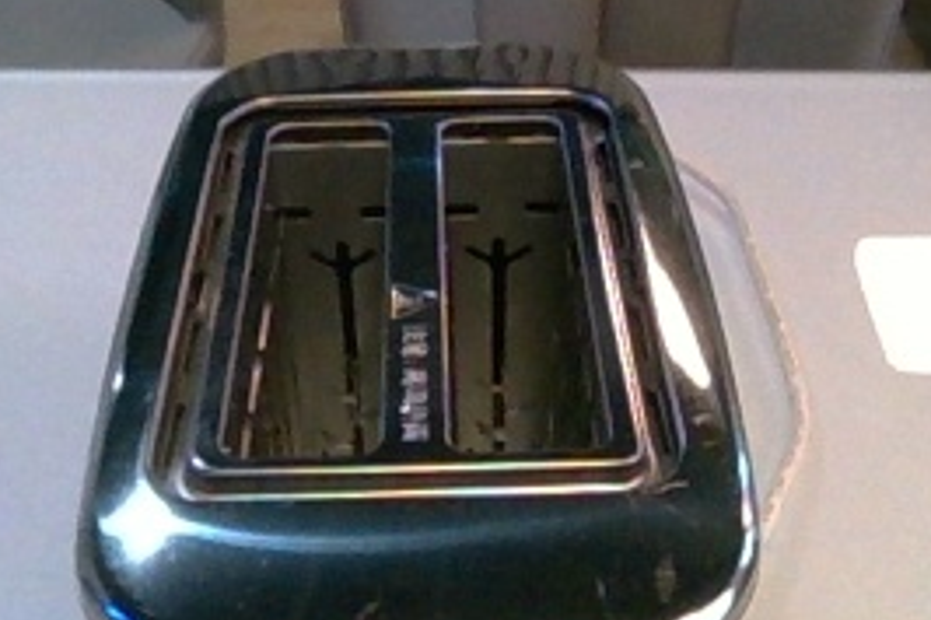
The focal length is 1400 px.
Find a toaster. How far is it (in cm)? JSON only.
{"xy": [421, 534], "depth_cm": 29.5}
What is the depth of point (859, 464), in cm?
57.3
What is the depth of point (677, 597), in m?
0.284
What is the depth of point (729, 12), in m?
1.242
